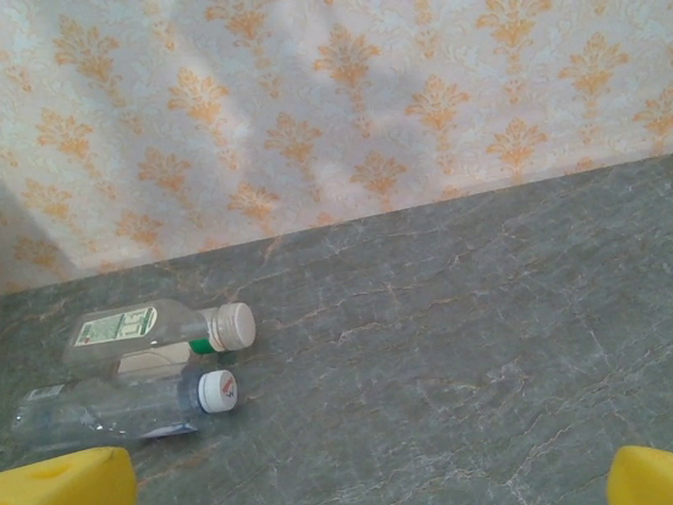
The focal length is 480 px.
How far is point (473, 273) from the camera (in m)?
0.432
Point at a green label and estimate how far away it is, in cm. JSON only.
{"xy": [128, 324], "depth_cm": 41.4}
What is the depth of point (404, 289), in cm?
44.0
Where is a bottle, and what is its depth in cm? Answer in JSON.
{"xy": [170, 400], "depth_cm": 36.5}
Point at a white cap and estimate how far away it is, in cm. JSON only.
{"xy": [219, 384], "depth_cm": 37.1}
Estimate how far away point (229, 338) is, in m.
0.406
